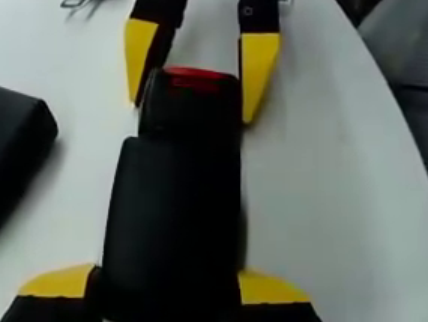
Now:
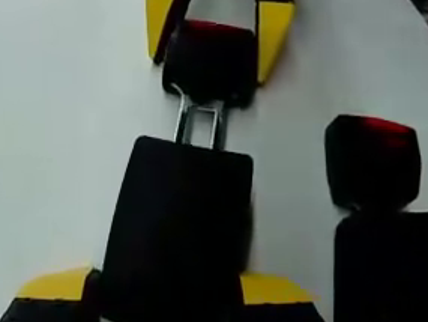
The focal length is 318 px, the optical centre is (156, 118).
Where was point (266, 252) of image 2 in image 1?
[69, 174]
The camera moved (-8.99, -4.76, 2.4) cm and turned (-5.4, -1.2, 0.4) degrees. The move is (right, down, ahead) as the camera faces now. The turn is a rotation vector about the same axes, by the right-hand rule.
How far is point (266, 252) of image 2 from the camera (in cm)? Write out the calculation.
In image 1: (69, 174)
Lens distortion: too large to triangulate
Depth by eye ≈ 13.0 cm
